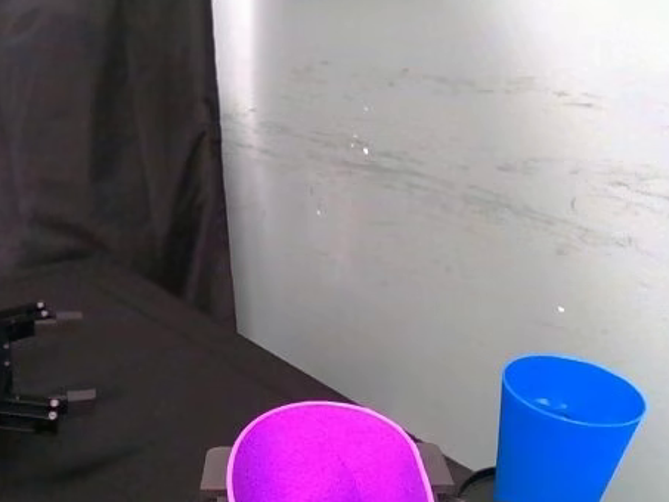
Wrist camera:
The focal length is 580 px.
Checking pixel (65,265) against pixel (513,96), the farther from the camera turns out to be pixel (65,265).
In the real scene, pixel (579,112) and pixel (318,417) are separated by 23.8 inches, point to point.
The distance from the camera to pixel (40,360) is 22.9 inches.
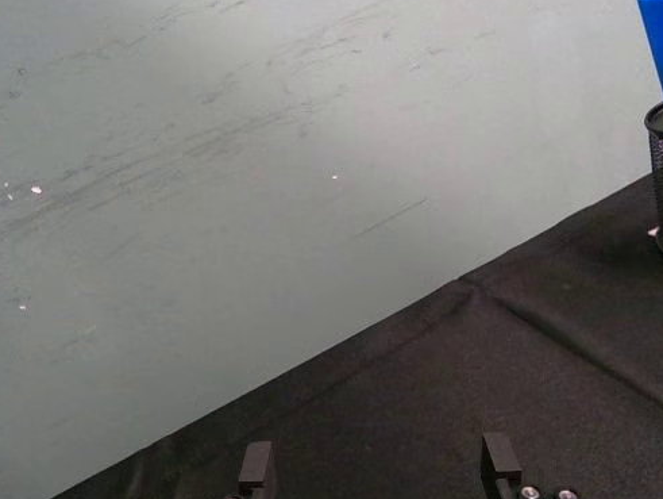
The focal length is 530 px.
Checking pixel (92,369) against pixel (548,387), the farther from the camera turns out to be pixel (92,369).
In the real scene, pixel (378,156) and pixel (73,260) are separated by 15.6 inches, point to point.
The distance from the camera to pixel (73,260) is 25.0 inches.
